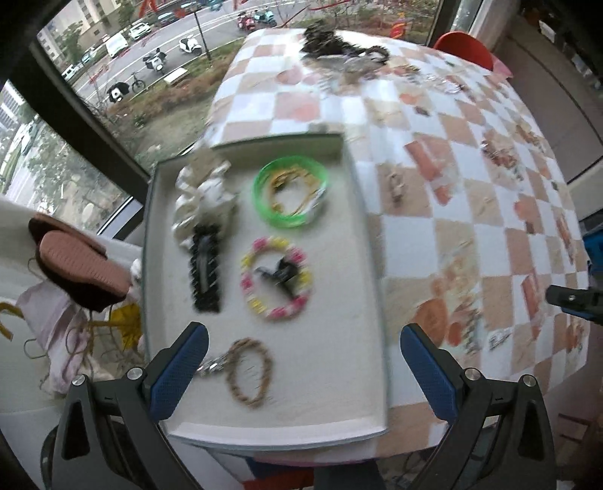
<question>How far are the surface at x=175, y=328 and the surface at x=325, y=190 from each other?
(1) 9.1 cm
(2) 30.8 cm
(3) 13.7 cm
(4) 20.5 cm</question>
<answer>4</answer>
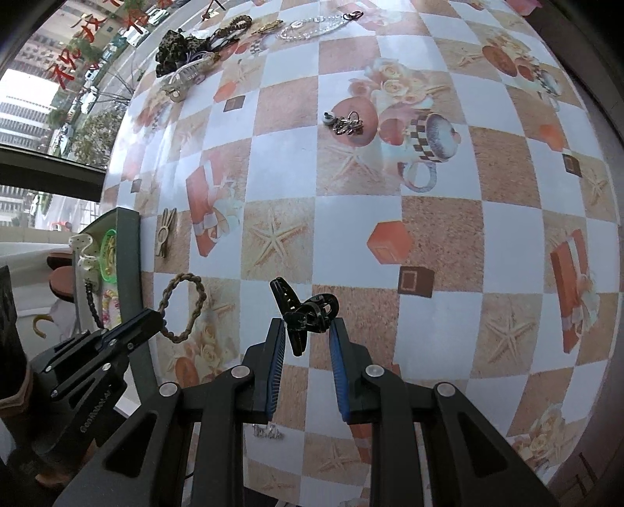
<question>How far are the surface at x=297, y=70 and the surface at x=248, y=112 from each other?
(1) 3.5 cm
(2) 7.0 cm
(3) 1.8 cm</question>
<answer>2</answer>
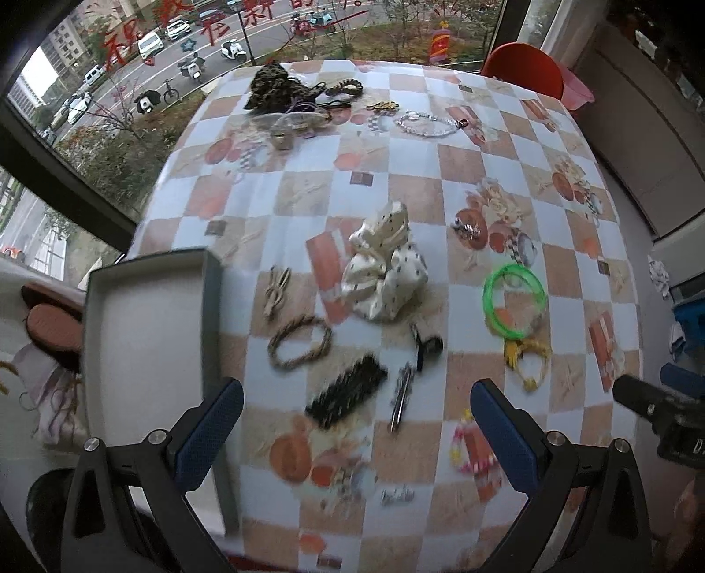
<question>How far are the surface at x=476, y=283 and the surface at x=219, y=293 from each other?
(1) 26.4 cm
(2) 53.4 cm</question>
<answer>1</answer>
